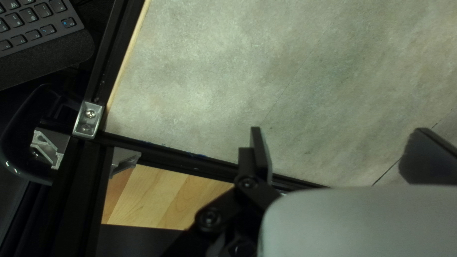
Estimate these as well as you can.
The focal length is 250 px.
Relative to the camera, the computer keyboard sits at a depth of thirteen inches.
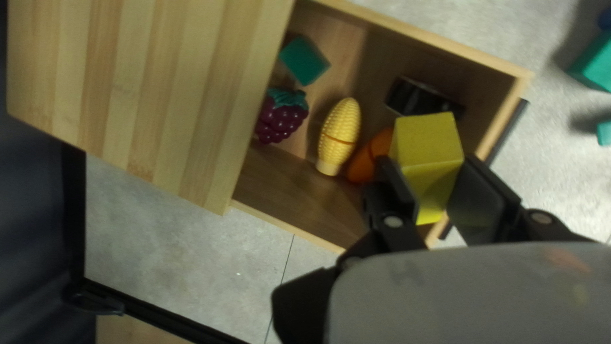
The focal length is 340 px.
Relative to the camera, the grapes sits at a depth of thirteen inches.
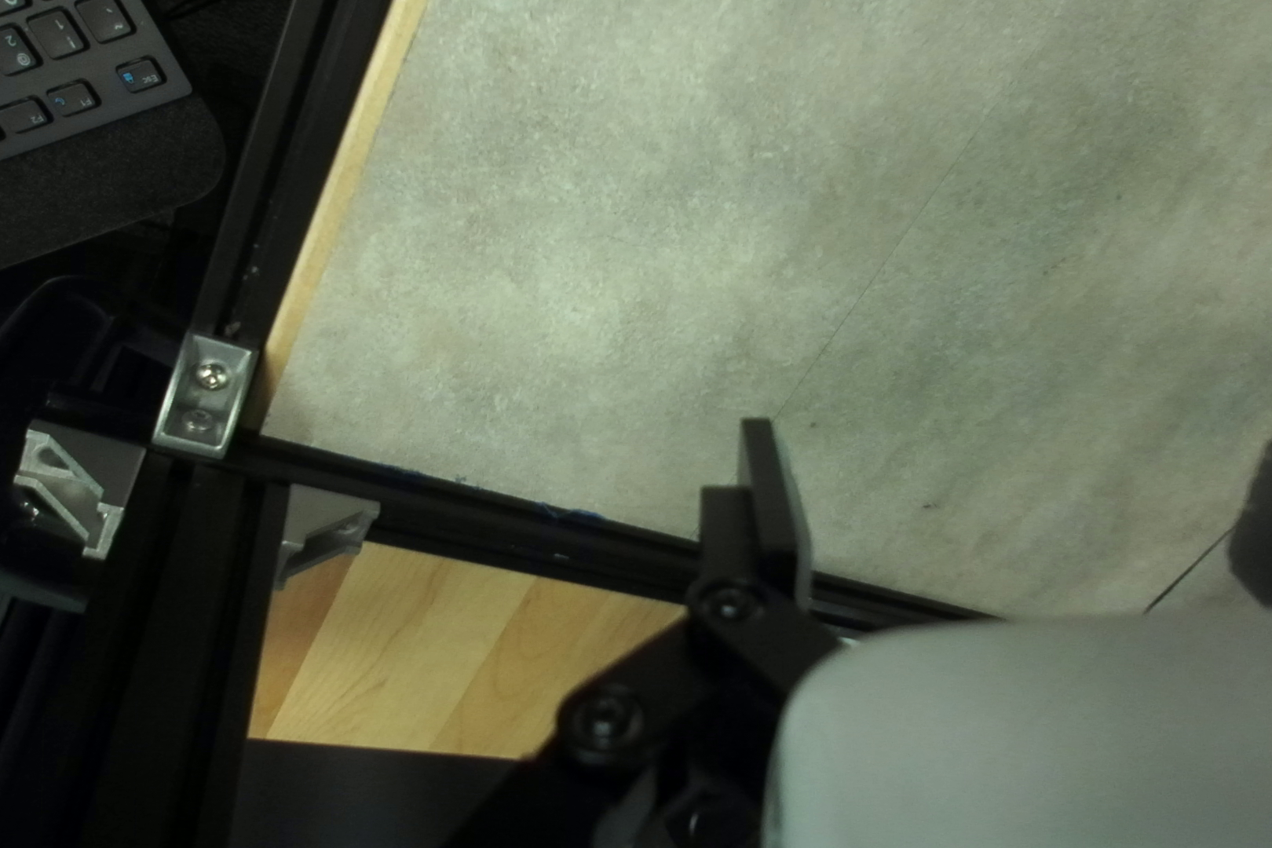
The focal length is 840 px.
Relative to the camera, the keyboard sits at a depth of thirteen inches.
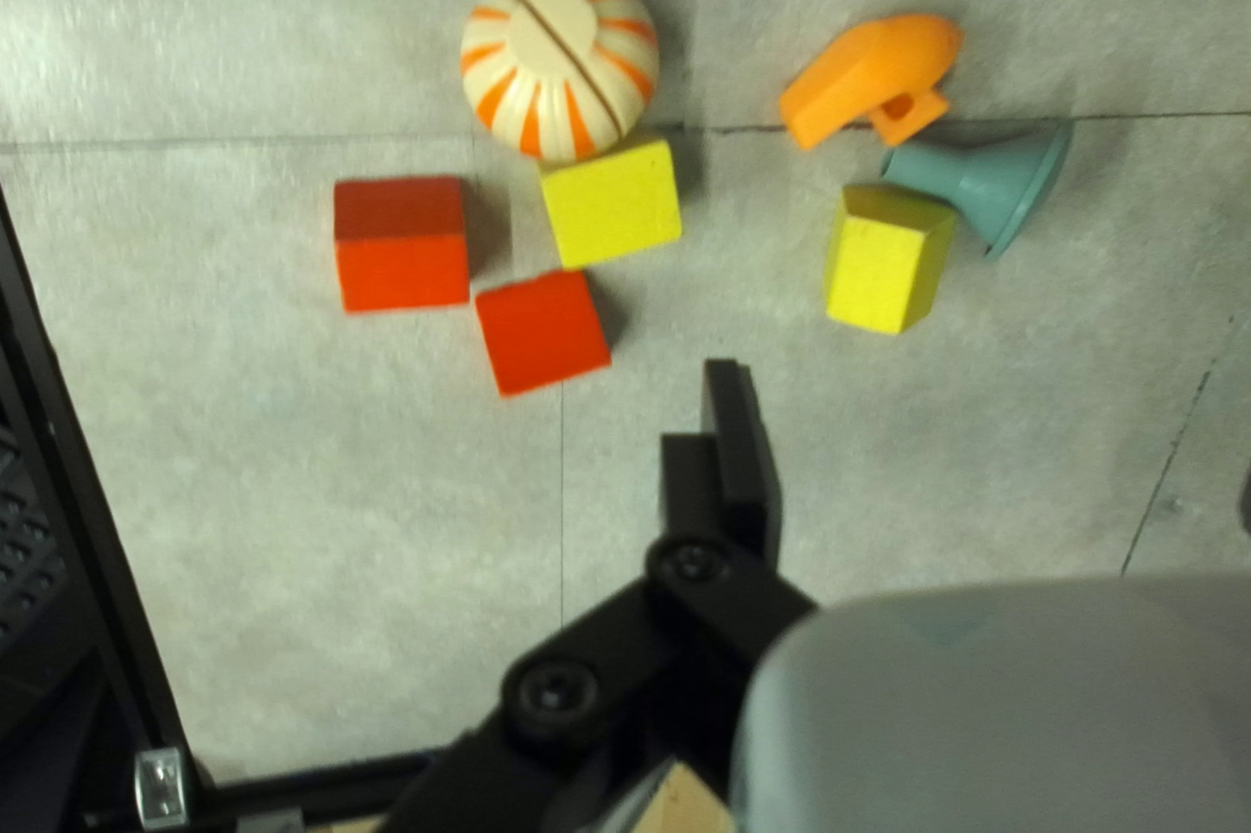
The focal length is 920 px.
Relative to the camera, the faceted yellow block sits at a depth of twelve inches.
